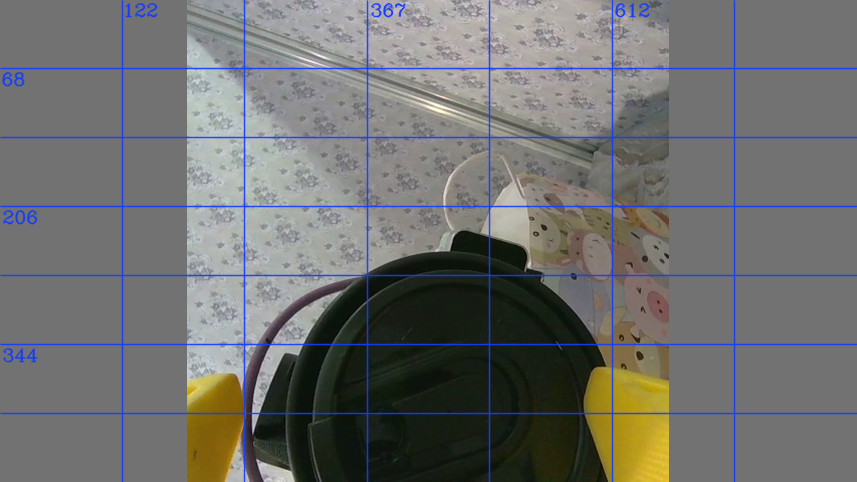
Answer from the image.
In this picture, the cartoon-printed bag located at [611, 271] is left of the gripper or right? My answer: right.
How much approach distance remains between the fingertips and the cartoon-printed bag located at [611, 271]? That'd be 20.8 centimetres.
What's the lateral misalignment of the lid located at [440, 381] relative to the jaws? That's 0.6 centimetres right.
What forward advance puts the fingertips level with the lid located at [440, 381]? Roughly 0.5 centimetres.
